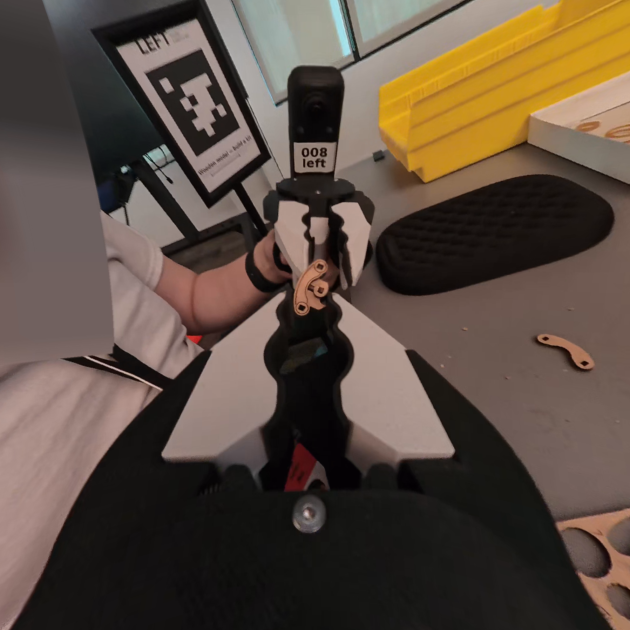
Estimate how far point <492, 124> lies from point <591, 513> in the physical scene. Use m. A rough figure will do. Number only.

0.40

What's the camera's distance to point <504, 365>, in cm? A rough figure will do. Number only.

18

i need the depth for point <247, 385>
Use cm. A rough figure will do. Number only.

8

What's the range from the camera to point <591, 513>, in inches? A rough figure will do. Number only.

5

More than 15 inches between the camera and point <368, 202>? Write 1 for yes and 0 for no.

0

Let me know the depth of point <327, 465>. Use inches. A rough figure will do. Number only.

7

